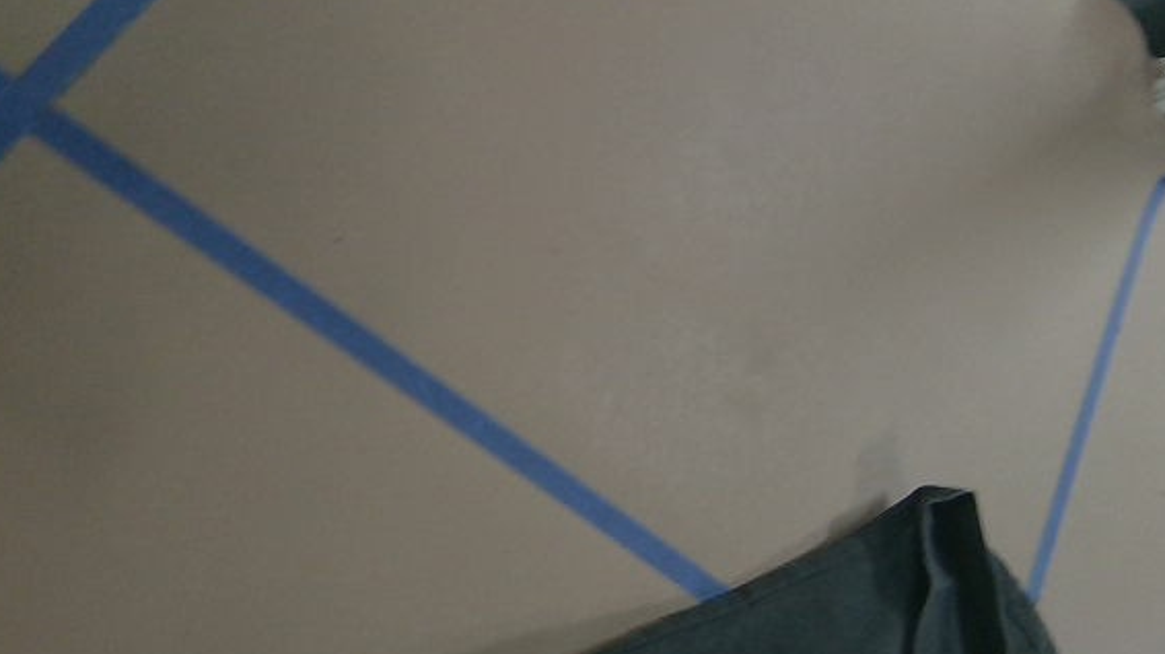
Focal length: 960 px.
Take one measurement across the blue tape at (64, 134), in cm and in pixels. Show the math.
Actual size ≈ 24.3 cm
Edge pixels: (40, 119), (719, 595)
Size in the image = √((719 − 40)² + (595 − 119)²) = 829 px
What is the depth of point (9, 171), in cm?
23.5
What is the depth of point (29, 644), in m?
0.227
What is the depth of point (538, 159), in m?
0.315
